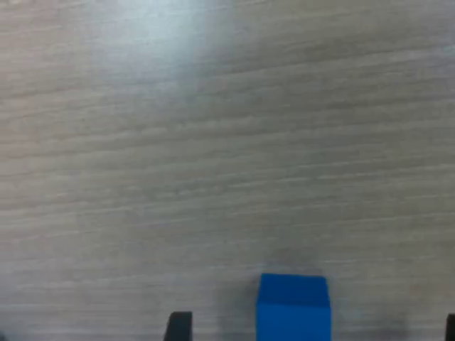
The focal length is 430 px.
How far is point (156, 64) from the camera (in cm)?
16.7
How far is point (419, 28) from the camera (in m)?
0.15
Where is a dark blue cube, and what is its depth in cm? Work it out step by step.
Location: (293, 308)
Endpoints: (257, 307), (330, 307)
Span in the image = 330 - 257 = 73 px
Real span ≈ 2.5 cm
Distance from the camera = focal length × real span / span in the image = 430 × 2.5 / 73 = 14.7 cm
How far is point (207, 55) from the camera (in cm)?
16.4
